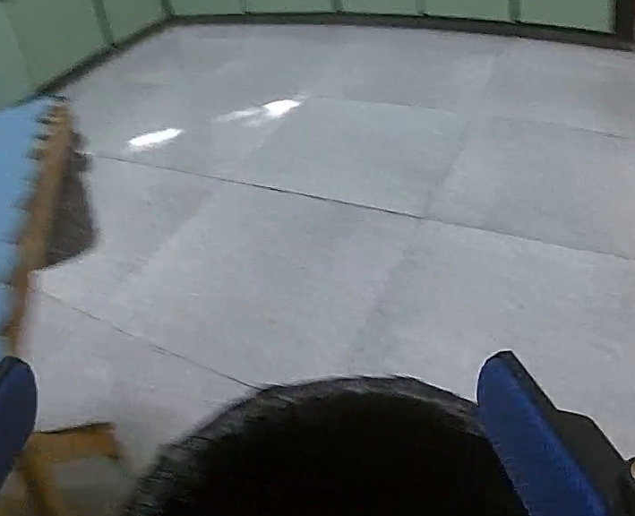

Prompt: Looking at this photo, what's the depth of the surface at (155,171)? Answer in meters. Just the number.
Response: 1.42

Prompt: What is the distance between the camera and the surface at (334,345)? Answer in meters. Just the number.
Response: 0.90

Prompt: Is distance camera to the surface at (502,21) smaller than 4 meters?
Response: Yes

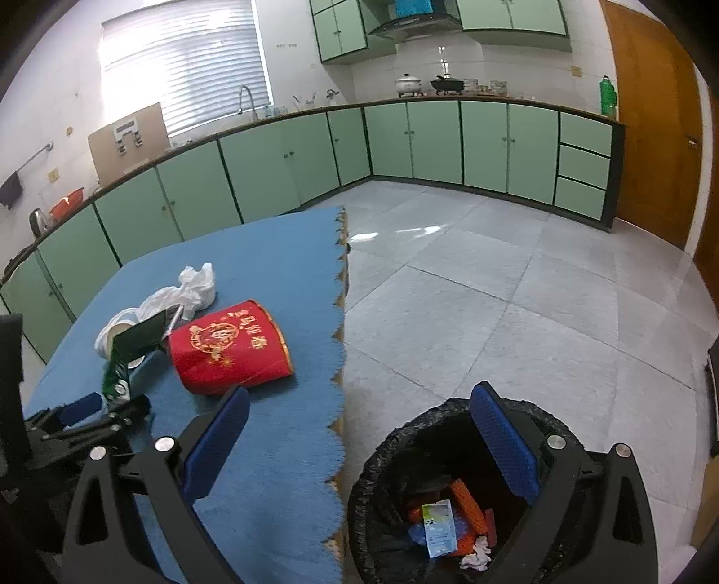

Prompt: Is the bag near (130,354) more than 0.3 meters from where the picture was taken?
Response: No

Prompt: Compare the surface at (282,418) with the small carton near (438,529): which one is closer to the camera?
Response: surface at (282,418)

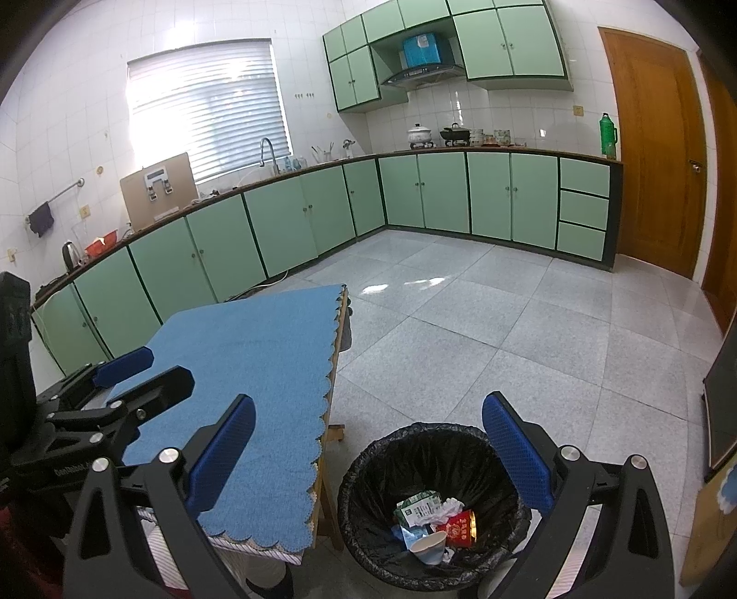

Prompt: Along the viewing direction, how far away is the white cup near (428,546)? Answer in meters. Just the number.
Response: 0.43

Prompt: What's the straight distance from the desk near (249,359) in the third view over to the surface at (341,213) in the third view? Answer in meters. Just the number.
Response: 2.12

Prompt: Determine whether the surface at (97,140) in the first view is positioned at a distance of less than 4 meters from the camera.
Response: Yes

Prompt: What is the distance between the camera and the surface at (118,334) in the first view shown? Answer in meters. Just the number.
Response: 0.96

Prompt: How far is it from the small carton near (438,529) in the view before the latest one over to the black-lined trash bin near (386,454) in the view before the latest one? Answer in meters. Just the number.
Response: 0.25

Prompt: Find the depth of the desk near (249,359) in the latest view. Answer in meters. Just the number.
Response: 0.49

